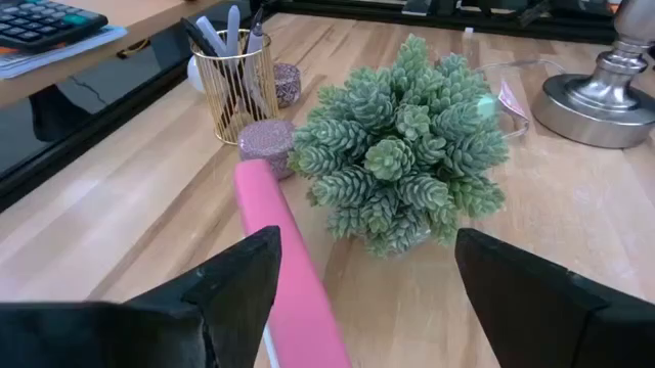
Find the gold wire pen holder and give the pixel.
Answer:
(233,86)

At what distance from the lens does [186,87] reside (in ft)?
1.622

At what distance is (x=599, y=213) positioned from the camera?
1.015 ft

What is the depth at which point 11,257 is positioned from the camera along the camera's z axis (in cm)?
27.3

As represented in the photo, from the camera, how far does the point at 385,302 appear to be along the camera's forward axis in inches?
9.68

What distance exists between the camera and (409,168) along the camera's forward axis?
17.5 centimetres

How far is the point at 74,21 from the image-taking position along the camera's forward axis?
1.295 feet

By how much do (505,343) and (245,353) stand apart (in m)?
0.063

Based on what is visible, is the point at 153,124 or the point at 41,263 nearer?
the point at 41,263

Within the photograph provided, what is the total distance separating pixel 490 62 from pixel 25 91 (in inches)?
24.98

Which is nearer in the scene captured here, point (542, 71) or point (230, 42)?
point (230, 42)

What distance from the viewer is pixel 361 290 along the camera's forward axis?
253 millimetres

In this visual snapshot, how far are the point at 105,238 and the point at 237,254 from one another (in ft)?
0.891

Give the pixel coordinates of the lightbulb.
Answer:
(192, 72)

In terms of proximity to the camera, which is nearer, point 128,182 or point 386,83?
point 386,83

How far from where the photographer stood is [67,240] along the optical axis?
0.941 feet

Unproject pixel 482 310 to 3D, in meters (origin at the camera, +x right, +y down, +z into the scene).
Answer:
(0.041, 0.033, 0.089)

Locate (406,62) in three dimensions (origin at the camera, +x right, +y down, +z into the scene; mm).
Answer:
(46, -75, 199)

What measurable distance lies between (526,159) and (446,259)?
6.99 inches
